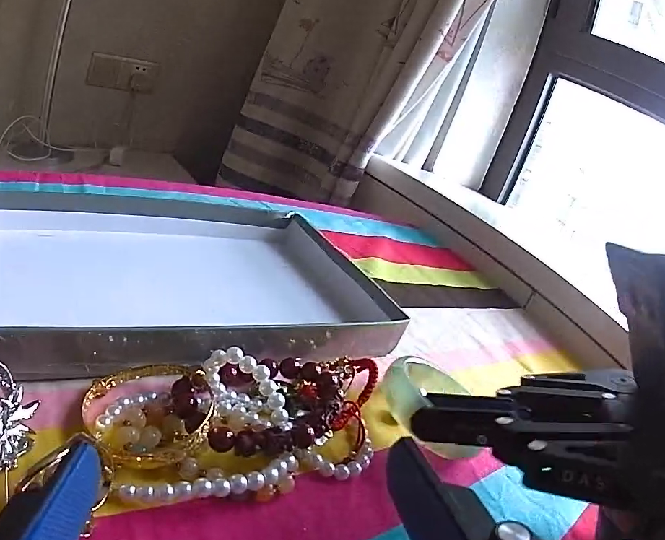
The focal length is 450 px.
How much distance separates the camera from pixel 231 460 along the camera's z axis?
17.6 cm

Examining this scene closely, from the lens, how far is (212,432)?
16.8 cm

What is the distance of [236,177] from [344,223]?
17.87 inches

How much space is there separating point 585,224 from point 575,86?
0.334 metres

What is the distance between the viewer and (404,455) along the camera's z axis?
0.334ft

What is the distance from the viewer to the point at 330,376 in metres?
0.227

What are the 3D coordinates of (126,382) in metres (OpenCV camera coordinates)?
(-0.096, 0.052, 0.188)

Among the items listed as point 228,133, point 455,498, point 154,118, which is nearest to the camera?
point 455,498

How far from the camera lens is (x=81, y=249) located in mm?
276

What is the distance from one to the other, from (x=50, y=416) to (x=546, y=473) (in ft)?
0.684

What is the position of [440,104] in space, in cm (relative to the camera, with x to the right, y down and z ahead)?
(23.6, -34.7, 87.3)

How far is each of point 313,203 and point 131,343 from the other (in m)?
0.430

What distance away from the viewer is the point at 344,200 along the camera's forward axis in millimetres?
806

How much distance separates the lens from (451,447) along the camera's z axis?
0.774 feet

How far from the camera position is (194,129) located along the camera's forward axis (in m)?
1.125

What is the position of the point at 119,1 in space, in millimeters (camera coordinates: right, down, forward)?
(-458, -667, 835)

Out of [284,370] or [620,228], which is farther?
[620,228]

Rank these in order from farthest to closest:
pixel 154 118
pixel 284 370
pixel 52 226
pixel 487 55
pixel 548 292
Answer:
1. pixel 154 118
2. pixel 487 55
3. pixel 548 292
4. pixel 52 226
5. pixel 284 370

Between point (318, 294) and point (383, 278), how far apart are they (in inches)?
4.52

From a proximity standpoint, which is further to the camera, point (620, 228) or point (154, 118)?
point (154, 118)

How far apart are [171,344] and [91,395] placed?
0.046m

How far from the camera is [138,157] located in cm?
98.6

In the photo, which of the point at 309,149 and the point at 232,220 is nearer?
the point at 232,220
